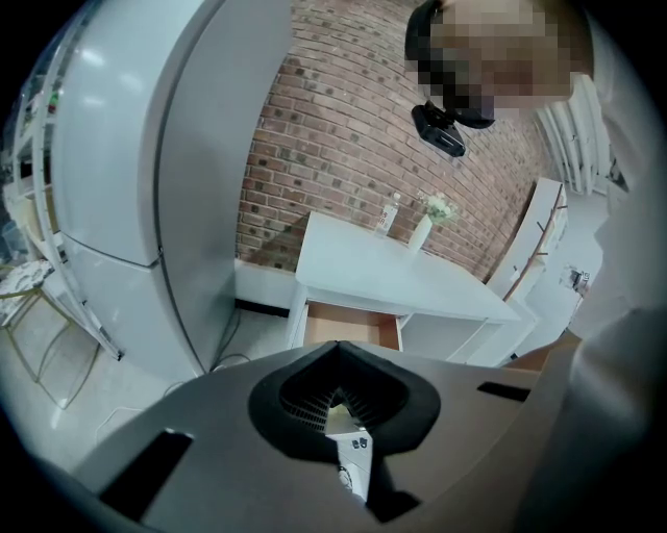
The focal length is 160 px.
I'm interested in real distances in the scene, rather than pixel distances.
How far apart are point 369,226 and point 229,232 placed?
700 mm

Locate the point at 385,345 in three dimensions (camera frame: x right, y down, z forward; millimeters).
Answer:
(161, 255, 464)

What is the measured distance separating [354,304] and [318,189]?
58.7cm

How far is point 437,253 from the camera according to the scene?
1.010 meters

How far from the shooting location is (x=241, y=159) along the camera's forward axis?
494mm

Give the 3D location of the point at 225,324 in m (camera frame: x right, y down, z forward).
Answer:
(-0.625, 0.334, 0.766)

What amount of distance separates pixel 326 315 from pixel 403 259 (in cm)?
36.9

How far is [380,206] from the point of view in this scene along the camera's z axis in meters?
0.797

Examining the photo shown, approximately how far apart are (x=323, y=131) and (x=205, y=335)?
1013mm

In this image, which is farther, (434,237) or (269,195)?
(434,237)

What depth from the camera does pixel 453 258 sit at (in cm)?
105.9

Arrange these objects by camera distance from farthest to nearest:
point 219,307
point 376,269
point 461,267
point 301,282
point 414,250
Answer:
1. point 461,267
2. point 414,250
3. point 219,307
4. point 376,269
5. point 301,282

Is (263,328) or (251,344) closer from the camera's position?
(251,344)

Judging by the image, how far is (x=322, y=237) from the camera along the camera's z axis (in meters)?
0.469

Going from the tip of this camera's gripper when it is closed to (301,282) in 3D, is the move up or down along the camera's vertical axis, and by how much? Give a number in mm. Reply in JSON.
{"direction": "up", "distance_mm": 25}

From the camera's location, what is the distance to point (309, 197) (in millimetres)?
726

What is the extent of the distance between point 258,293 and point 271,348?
13.54 inches

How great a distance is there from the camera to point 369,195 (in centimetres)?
75.9

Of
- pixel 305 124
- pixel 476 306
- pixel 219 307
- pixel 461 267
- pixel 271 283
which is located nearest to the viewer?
pixel 476 306

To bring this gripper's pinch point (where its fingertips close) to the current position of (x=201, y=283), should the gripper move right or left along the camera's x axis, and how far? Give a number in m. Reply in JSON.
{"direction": "left", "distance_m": 0.467}

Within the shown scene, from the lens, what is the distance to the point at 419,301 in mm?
349

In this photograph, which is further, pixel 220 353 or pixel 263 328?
pixel 263 328

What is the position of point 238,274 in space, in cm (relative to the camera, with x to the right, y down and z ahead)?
(-56.3, 4.8, 83.3)

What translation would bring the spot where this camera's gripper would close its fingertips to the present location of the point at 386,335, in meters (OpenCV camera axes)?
(0.158, 0.174, 0.366)

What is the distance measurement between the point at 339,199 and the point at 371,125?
39.5 centimetres

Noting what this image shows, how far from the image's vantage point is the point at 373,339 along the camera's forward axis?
0.490 meters

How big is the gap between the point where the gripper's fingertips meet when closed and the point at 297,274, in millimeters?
177
